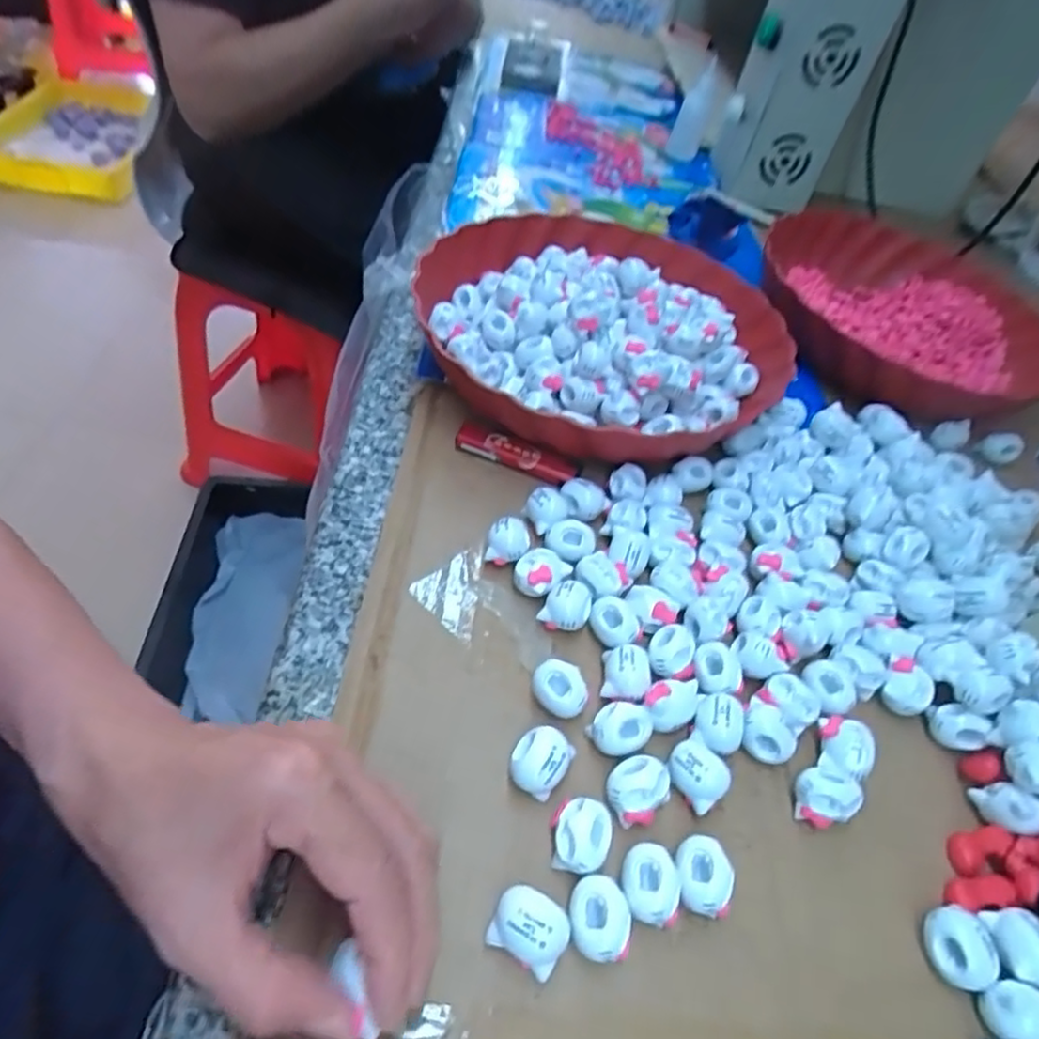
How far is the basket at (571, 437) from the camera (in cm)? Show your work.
Opposite edges: (411, 285), (785, 392)
Physical size ≈ 25.8 cm
Apparent size = √((785 - 411)² + (392 - 285)²) = 389 px
Focal length ≈ 670 px
Distance = focal length × physical size / apparent size = 670 × 25.8 / 389 = 44.4 cm
